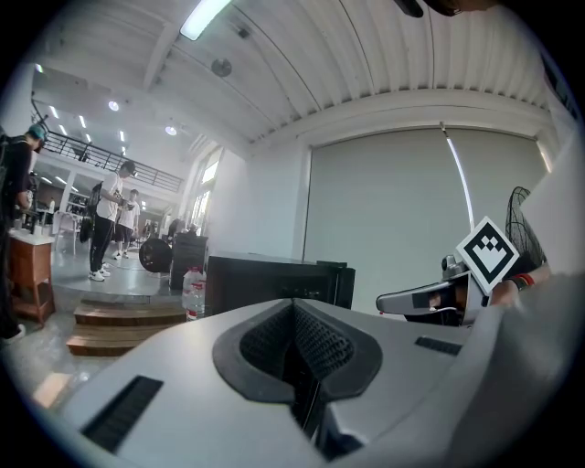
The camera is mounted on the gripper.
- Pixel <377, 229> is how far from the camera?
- 1.51 m
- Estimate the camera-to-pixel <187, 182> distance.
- 5.16 m
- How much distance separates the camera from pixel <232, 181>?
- 2.86 m
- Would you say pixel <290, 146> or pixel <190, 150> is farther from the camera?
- Pixel <190, 150>
